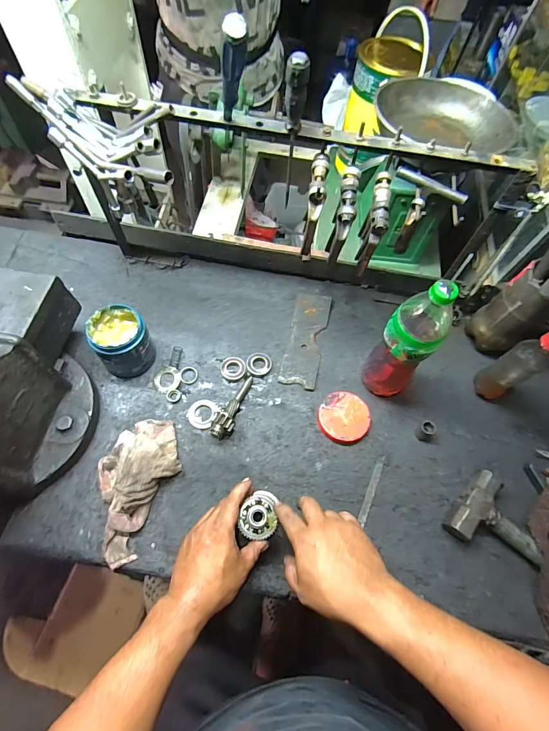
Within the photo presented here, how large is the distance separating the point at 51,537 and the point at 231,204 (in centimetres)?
82.8

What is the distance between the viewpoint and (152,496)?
575 mm

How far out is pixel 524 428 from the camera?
2.198ft

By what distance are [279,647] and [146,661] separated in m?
0.898

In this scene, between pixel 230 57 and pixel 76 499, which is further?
pixel 76 499

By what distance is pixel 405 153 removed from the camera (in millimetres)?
489

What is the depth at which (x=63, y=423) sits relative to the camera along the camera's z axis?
1.877 ft

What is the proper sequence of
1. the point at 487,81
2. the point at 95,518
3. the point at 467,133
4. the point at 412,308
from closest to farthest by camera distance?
the point at 412,308, the point at 95,518, the point at 467,133, the point at 487,81

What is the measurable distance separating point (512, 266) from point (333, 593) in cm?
70.4

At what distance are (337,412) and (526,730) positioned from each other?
1.359ft

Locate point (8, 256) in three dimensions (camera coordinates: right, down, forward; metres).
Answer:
(-0.551, -0.225, 0.757)

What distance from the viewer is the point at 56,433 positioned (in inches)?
22.61

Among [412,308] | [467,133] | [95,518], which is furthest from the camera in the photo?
[467,133]

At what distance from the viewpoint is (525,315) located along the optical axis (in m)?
0.609

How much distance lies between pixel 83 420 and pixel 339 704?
517 millimetres

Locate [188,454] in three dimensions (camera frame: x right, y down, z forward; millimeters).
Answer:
(-144, 149, 611)

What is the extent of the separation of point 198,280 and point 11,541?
1.799 feet

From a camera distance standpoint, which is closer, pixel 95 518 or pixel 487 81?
pixel 95 518

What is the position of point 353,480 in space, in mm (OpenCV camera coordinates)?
(132, 192, 608)

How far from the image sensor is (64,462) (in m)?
0.568

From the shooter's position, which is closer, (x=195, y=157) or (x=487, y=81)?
(x=195, y=157)

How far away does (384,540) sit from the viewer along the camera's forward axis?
1.874ft

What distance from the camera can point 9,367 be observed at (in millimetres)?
473
